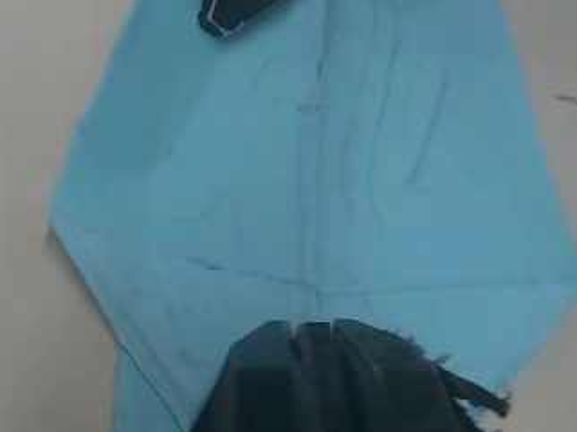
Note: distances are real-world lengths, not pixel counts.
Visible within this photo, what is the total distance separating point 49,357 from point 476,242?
70 millimetres

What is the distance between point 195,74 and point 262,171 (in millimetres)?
23

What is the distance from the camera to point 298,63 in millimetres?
131

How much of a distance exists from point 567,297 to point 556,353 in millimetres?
11

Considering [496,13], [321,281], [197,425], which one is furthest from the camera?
[496,13]

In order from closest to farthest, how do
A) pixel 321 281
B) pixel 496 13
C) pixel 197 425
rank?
pixel 197 425
pixel 321 281
pixel 496 13

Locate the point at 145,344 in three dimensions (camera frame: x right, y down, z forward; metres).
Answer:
(-0.020, 0.018, 0.097)

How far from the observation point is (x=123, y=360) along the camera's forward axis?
9.7 centimetres

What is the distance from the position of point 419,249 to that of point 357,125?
0.084 ft

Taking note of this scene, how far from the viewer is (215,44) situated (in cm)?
13.1

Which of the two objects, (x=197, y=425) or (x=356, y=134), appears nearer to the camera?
(x=197, y=425)

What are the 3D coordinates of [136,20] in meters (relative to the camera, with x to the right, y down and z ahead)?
(-0.029, -0.037, 0.137)

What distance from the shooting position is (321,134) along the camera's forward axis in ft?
0.407

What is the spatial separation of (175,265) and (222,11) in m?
0.047

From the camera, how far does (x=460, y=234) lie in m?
0.120

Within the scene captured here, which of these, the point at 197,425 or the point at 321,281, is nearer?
the point at 197,425

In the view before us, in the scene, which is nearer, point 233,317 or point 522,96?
point 233,317

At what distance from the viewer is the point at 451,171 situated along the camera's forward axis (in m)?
0.130

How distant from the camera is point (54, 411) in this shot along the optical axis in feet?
0.310

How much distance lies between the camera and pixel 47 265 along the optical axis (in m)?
0.105

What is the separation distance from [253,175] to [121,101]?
26 mm

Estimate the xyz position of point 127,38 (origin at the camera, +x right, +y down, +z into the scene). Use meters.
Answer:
(-0.030, -0.033, 0.133)

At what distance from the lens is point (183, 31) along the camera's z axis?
0.132m
